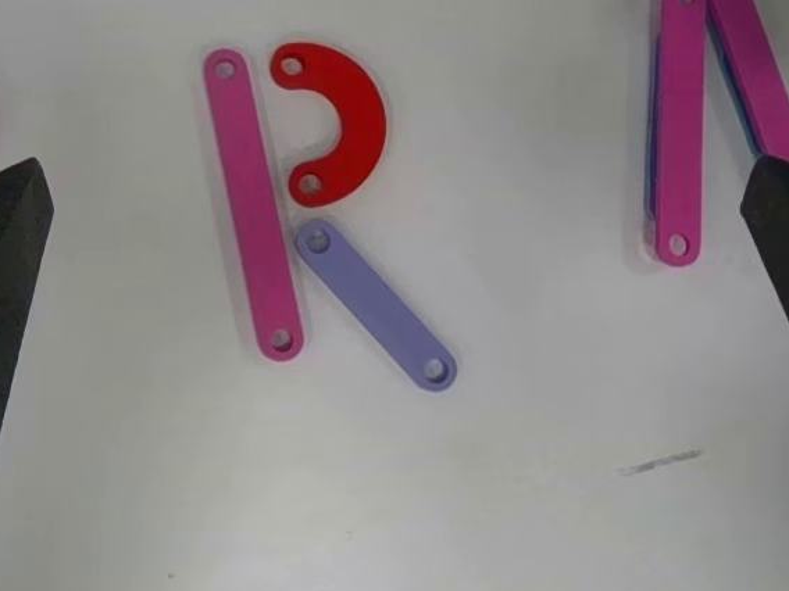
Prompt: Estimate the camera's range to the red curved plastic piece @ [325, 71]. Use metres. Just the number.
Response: 0.376

